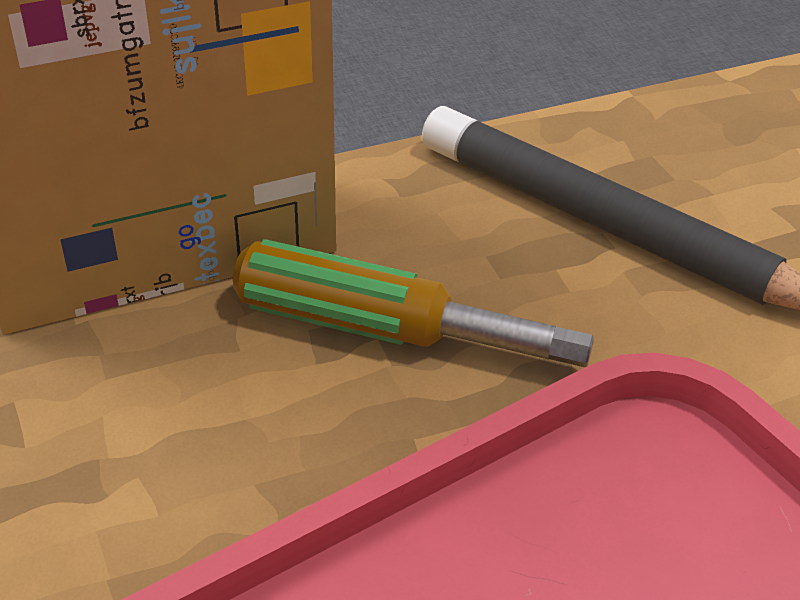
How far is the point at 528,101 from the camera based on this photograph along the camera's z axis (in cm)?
180.8

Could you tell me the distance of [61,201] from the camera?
0.972 ft

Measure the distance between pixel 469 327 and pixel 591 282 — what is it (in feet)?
0.163

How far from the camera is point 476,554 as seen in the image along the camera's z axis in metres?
0.266

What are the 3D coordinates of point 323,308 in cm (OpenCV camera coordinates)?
(-2.0, 0.2, 31.1)

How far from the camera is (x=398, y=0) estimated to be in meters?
2.026

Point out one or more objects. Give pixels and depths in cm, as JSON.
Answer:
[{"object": "marker", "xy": [615, 209], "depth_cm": 34.4}]

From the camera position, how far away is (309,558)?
0.866 ft

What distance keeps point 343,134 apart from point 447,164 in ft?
4.507

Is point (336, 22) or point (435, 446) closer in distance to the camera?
point (435, 446)

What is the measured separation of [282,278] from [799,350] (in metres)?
0.140

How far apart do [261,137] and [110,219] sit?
44 mm

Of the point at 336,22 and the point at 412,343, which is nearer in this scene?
the point at 412,343

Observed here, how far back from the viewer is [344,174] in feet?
1.223

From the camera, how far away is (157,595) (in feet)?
0.805

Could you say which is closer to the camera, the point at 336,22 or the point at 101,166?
the point at 101,166

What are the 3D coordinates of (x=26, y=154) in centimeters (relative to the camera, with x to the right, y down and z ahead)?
(-8.9, -3.5, 28.4)

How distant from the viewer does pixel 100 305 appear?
323mm
